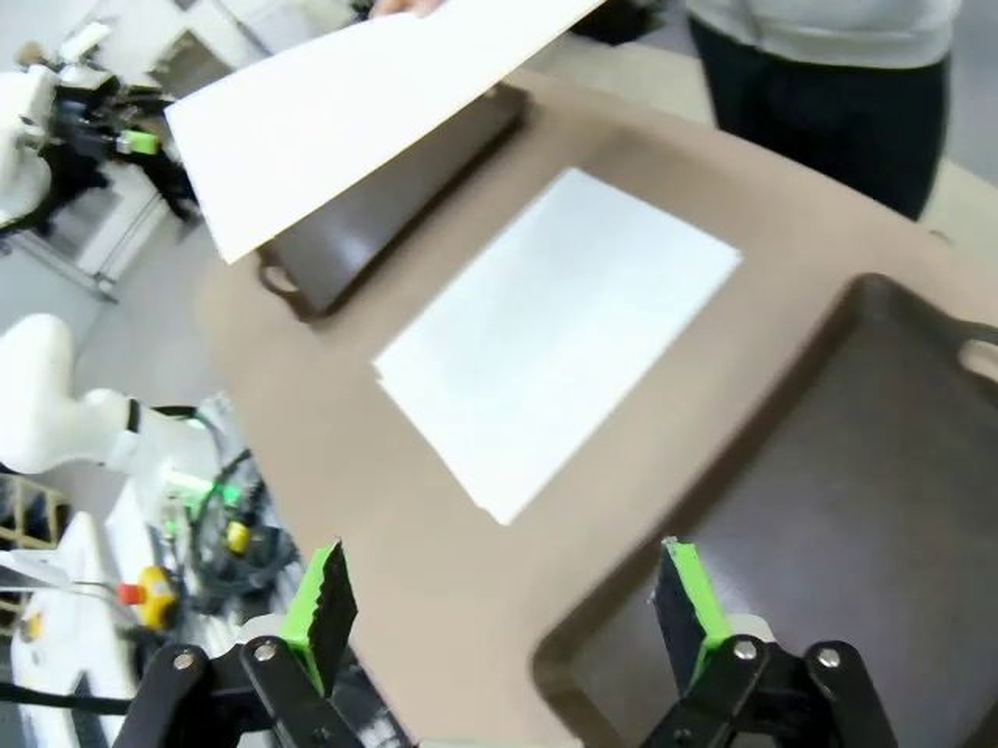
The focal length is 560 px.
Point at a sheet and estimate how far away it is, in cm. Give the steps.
Pixel: (507, 373)
Edge pixels: (436, 449), (654, 208)
Span in the image = √((654 − 436)² + (449 − 208)²) = 325 px
Physical span ≈ 30.1 cm
Distance from the camera = focal length × physical span / span in the image = 560 × 30.1 / 325 = 51.9 cm
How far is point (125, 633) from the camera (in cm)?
80.4
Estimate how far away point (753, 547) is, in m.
0.340
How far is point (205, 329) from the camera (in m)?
0.786
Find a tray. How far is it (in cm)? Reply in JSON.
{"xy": [844, 522], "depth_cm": 31.8}
